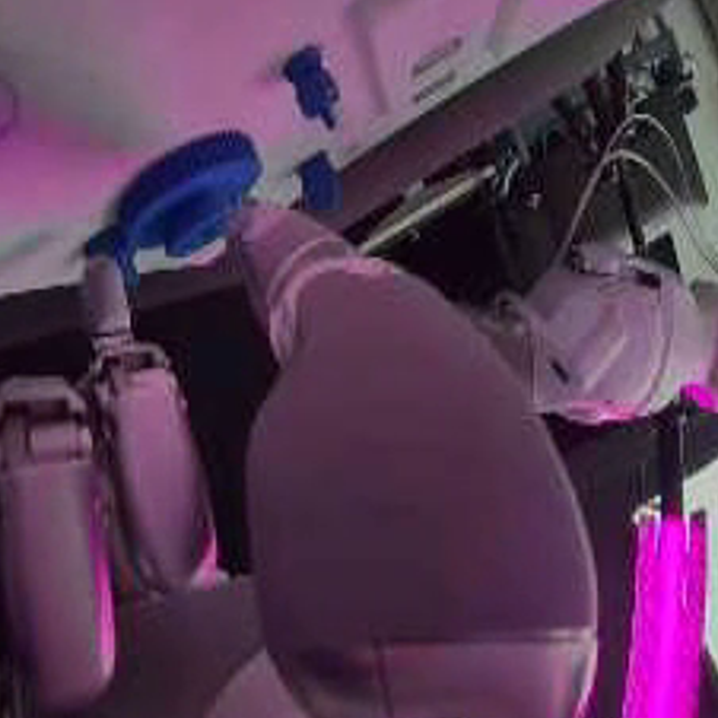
range to pixel column 192, row 100 = 0.110 m
the blue gear at pixel column 189, row 189 z distance from camera = 0.135 m
pixel column 287, row 106 distance from viewpoint = 0.155 m
3D distance between the blue gear at pixel column 189, row 189 and pixel column 23, row 52 = 0.080 m
distance camera to pixel column 382, row 4 = 0.114 m
more remote of pixel column 163, row 135 and pixel column 23, row 52 = Pixel column 163, row 135
